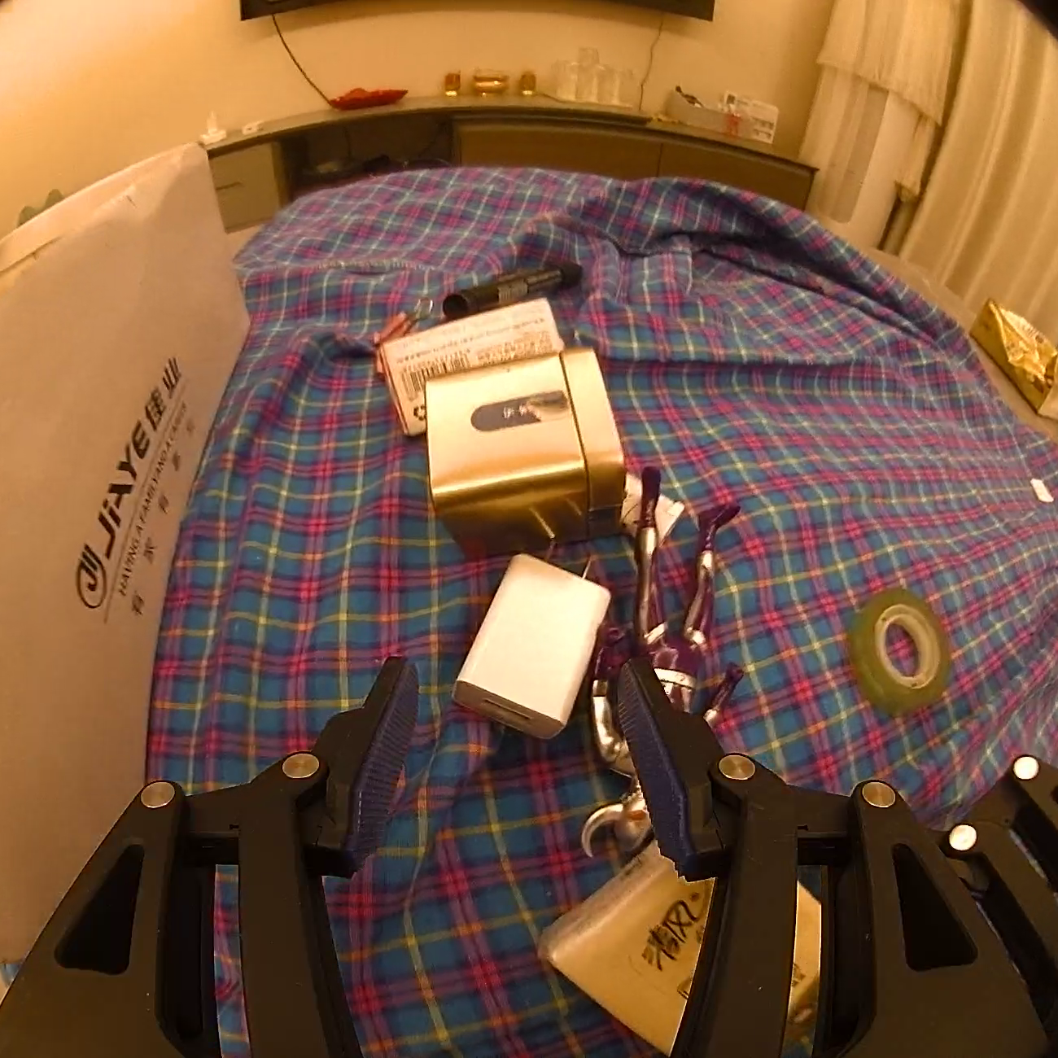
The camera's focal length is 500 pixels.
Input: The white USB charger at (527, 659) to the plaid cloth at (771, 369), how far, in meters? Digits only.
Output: 0.20
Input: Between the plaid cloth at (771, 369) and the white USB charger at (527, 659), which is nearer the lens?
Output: white USB charger
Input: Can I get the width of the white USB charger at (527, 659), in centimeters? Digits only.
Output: 3
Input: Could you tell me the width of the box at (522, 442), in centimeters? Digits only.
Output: 5
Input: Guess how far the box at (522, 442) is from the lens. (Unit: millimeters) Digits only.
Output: 130
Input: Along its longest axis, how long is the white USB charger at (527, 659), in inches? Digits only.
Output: 2
